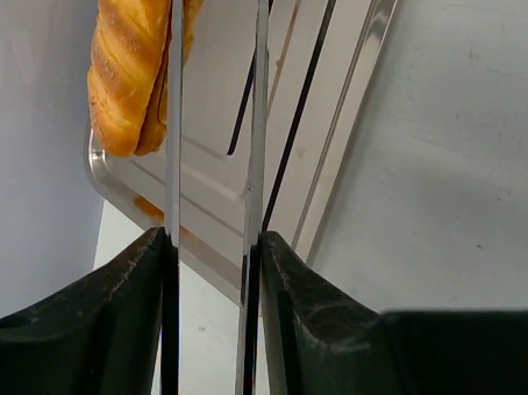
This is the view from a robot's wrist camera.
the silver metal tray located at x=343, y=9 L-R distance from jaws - right by 6.7 centimeters
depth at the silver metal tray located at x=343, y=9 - 25.1 centimeters
